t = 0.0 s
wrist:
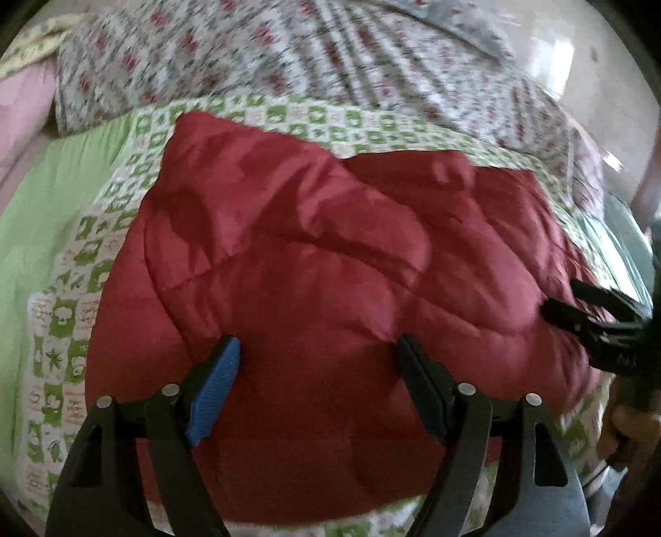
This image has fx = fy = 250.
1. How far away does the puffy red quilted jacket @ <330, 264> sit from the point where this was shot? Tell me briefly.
Somewhere near 14.3 cm.
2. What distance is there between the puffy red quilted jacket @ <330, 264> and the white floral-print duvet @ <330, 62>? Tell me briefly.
Approximately 48.7 cm.
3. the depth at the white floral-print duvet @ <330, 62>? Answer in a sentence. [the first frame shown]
It's roughly 39.0 cm from the lens.
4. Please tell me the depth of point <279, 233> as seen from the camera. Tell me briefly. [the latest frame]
About 14.9 cm.
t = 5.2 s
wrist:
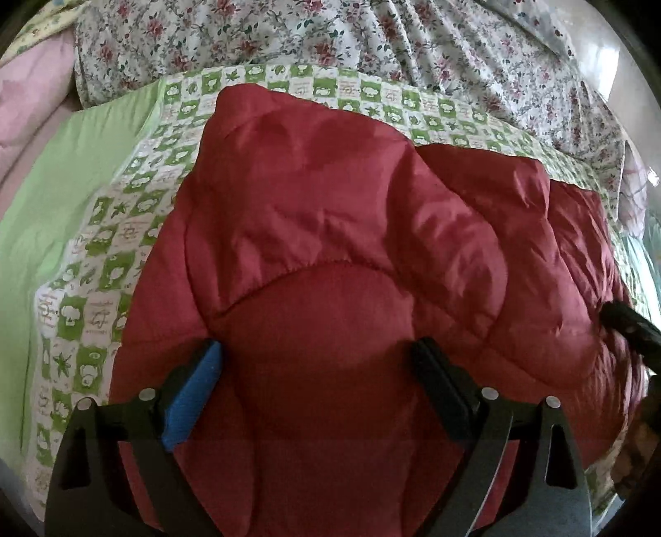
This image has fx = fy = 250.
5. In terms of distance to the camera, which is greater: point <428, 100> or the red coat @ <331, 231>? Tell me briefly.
Looks like point <428, 100>.
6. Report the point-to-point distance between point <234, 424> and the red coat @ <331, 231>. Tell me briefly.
Just about 9.4 cm.
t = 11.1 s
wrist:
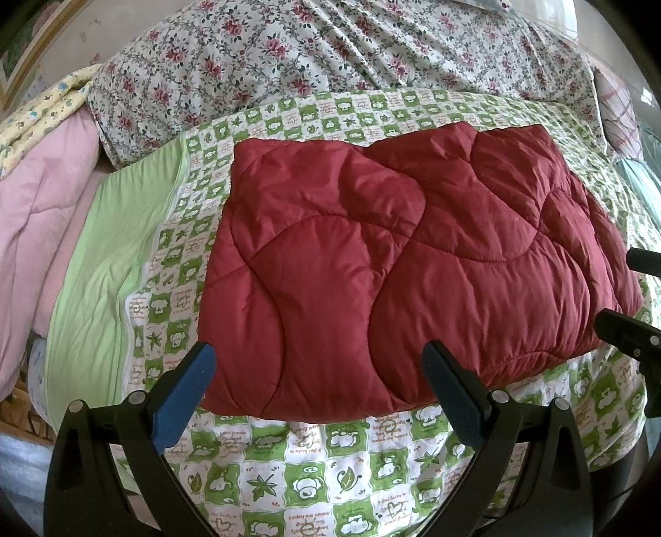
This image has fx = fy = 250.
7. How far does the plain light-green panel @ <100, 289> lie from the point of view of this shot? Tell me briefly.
About 35.2 cm from the camera.
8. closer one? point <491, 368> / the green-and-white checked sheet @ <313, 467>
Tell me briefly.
Point <491, 368>, it seems.
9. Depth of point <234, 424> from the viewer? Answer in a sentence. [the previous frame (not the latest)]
Its depth is about 8.8 cm.
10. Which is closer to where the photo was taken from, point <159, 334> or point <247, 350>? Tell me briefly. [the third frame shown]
Looks like point <247, 350>.
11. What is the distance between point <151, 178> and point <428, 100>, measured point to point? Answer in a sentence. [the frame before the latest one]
It's about 48.8 cm.
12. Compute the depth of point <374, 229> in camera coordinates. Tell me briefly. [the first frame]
About 15.8 cm.
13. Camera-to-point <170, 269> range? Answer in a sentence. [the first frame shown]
I'd estimate 13.3 cm.
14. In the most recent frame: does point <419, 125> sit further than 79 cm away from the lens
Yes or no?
No.
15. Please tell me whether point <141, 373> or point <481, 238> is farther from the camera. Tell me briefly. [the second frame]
Point <481, 238>, I'd say.
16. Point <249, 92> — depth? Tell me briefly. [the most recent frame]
Maybe 45.4 cm.
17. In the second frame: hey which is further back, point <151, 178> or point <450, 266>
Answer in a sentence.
Point <151, 178> is the farther one.
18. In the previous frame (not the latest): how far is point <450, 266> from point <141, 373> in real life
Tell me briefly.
approx 15.0 cm
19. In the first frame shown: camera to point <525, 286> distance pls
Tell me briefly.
Maybe 13.8 cm.
